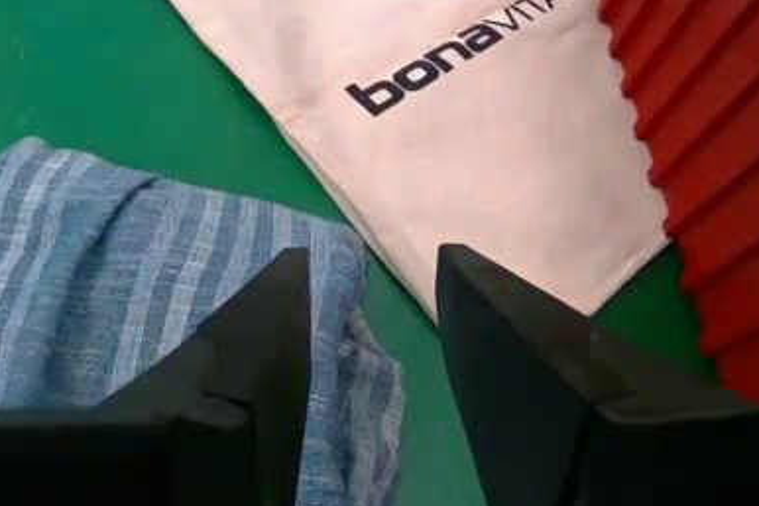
The tote bag located at (445, 99) is positioned to the gripper's right.
Depth-wise, along the approach, the tote bag located at (445, 99) lies in front of the fingers by 0.275 metres.
